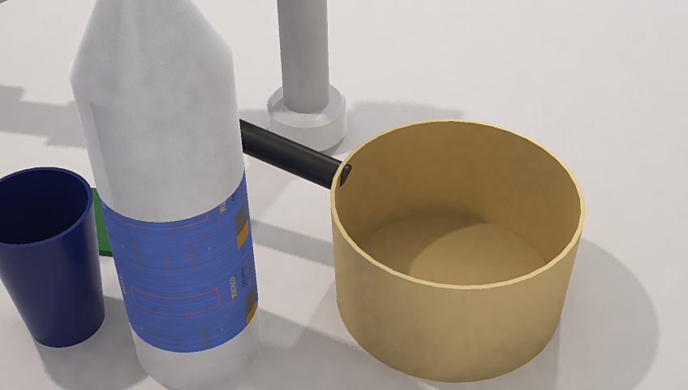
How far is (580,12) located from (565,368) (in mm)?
470

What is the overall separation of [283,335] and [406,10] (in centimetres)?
44.9

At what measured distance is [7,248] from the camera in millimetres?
588

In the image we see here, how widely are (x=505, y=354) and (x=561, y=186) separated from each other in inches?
4.99

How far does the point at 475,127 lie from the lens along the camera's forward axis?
702mm

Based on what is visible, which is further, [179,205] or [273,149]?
[273,149]

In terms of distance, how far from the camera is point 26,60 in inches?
36.96

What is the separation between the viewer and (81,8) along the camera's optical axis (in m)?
1.01

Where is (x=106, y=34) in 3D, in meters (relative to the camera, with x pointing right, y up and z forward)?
(-0.119, 0.081, 0.480)

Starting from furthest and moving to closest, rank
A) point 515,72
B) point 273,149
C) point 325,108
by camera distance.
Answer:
point 515,72 → point 325,108 → point 273,149

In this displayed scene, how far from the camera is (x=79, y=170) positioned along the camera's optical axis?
2.667ft

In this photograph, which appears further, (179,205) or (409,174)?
(409,174)

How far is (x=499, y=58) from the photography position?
931 millimetres

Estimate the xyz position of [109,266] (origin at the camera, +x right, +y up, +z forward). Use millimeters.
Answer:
(-178, -55, 727)

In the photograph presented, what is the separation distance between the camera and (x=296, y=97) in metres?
0.80

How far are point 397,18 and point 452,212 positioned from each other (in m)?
0.30

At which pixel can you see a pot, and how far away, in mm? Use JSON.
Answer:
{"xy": [445, 233], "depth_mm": 744}

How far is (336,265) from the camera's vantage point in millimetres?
659
